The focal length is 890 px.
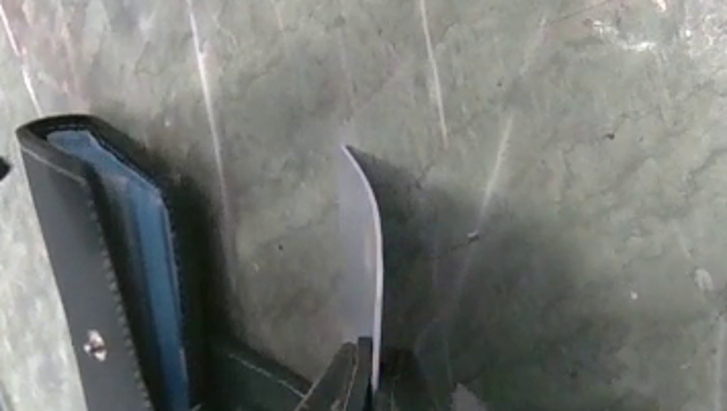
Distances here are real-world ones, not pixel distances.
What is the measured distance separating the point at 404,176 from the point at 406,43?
0.02 metres

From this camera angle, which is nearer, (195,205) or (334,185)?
(334,185)

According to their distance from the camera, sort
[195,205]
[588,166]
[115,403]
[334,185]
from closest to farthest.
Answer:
[588,166]
[334,185]
[195,205]
[115,403]

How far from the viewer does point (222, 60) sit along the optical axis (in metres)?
0.19

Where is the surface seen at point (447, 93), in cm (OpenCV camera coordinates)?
(1.3, -1.7, 13.6)

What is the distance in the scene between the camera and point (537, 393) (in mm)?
138

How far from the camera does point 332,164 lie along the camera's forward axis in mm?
166

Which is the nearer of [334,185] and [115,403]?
[334,185]

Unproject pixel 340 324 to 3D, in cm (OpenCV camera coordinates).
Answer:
(-0.4, 2.4, 18.1)

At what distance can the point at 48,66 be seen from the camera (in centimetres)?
27.6

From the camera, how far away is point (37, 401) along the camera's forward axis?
1.419 ft

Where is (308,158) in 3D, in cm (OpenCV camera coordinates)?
(-1.0, -0.9, 17.3)

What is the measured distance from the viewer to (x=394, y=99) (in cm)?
14.6

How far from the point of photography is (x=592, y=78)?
0.370ft

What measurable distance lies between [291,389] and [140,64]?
88mm

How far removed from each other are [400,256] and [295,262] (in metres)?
0.04

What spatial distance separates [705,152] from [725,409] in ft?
0.11

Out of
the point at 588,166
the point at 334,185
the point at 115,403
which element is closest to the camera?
the point at 588,166

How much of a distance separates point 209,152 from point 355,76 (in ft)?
0.21

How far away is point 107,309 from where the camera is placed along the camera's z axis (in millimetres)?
226

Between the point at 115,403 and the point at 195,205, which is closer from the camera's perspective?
the point at 195,205

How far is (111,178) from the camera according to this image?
0.696 ft
